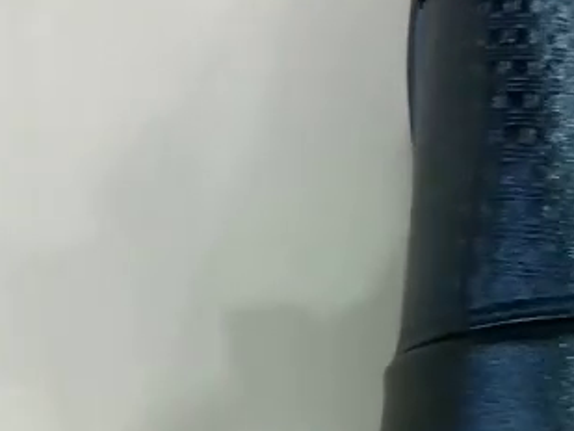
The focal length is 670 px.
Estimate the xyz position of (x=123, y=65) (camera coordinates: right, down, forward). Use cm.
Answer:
(-4.0, -3.7, 16.0)

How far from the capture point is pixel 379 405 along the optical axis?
185 mm

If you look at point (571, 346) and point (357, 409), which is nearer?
point (571, 346)

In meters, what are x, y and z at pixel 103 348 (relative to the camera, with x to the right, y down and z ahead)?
(-0.053, 0.037, 0.185)

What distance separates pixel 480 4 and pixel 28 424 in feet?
0.574

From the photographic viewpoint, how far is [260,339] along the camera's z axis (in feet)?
0.592

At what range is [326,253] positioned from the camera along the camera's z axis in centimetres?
17.1

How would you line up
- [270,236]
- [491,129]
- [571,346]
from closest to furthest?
[571,346]
[491,129]
[270,236]

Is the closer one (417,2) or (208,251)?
(417,2)

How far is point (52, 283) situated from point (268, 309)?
0.060 meters

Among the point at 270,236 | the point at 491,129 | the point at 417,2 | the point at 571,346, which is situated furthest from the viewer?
the point at 270,236

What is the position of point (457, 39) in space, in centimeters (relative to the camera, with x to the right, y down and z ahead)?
(3.1, -3.3, 11.9)

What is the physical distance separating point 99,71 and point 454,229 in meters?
0.097

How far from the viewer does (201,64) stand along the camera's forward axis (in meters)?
0.158

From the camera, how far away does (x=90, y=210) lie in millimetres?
172

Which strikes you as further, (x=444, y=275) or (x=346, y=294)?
(x=346, y=294)

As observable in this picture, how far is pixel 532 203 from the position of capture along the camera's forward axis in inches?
4.04

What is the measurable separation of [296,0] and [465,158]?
0.206 ft

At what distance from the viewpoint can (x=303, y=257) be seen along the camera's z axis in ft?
0.565

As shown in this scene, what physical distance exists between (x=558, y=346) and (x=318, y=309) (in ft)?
0.298

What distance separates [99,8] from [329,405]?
12.3cm

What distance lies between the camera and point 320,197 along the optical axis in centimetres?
16.7

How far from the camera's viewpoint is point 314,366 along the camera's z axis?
0.597 feet
